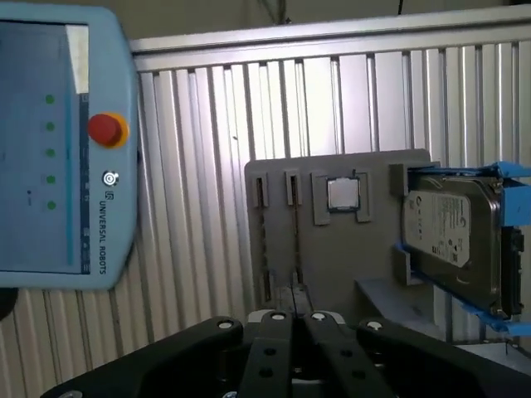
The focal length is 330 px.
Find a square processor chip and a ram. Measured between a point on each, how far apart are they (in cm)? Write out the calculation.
Square processor chip: at (342, 193), depth ~ 35.4 cm
Ram: at (265, 240), depth ~ 37.1 cm
Offset across the image ~ 9.9 cm
Depth offset = 37.1 - 35.4 = 1.7 cm
Straight-line distance = sqrt(offset across the image**2 + depth offset**2) = sqrt(9.9**2 + 1.7**2) = 10.0 cm
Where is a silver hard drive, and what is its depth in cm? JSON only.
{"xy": [452, 235], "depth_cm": 27.0}
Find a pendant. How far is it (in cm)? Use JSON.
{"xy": [50, 148], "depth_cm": 34.1}
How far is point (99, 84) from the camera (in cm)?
33.1
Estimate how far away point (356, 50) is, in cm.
35.6
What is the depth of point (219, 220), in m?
0.376
